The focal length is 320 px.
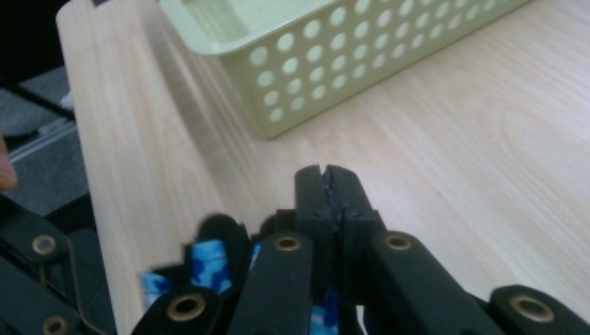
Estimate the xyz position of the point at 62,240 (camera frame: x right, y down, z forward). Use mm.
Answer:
(-70, 22, 94)

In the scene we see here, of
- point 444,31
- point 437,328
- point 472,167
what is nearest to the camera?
point 437,328

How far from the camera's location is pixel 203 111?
0.235 meters

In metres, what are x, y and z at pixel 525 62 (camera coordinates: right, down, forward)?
(0.154, -0.070, 0.212)

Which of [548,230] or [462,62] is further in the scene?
[462,62]

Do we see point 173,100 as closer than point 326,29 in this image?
No

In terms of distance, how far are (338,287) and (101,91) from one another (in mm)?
270

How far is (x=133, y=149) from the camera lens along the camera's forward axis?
22.7cm

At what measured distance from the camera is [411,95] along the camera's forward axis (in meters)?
0.213

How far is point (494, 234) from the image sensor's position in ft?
0.530

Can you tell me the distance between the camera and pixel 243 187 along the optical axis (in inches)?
7.79

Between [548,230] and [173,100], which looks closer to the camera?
[548,230]

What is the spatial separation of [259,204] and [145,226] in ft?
0.239

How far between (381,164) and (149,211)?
148 millimetres

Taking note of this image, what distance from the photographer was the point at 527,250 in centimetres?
15.6

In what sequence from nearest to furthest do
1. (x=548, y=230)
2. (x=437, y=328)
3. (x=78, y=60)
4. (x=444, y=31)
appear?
(x=437, y=328) < (x=548, y=230) < (x=444, y=31) < (x=78, y=60)

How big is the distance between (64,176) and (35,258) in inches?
44.23

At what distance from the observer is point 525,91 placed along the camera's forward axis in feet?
0.659

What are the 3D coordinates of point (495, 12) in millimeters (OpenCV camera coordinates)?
(141, -109, 223)

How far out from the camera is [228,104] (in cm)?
23.4

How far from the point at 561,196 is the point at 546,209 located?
12 mm

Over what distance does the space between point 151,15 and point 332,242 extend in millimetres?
320

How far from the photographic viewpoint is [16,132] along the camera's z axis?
113.5 centimetres
